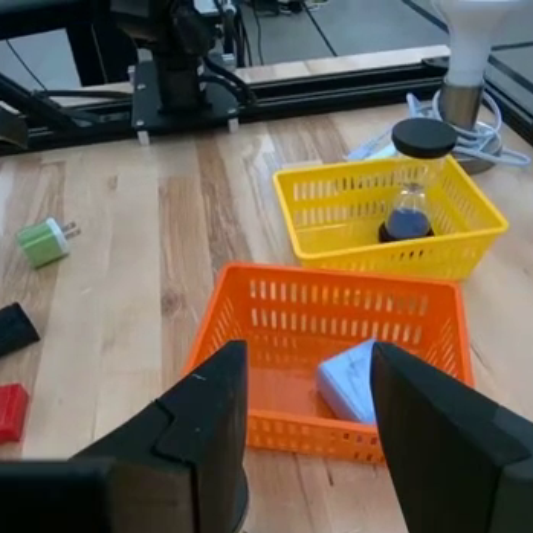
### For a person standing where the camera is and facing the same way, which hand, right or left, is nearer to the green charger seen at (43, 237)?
left

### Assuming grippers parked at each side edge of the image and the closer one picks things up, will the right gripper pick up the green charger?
no

